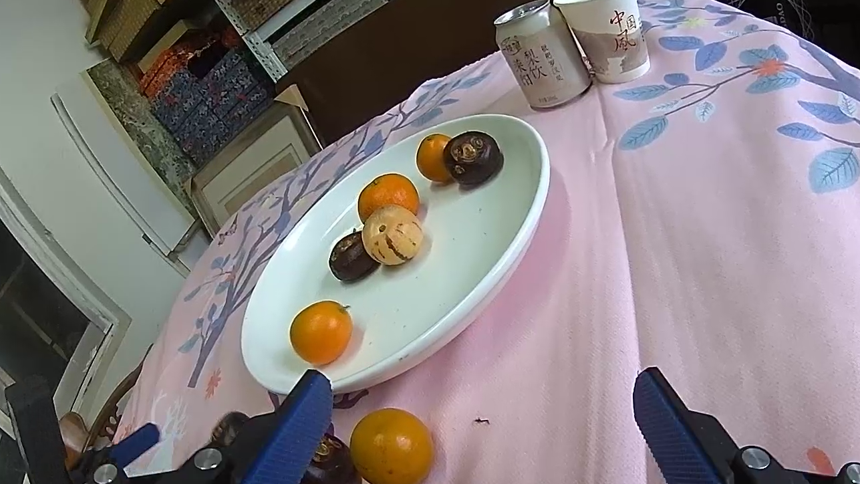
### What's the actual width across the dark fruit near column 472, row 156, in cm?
3.9

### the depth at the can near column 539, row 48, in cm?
31.0

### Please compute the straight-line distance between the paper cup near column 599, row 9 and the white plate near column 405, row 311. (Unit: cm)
26.6

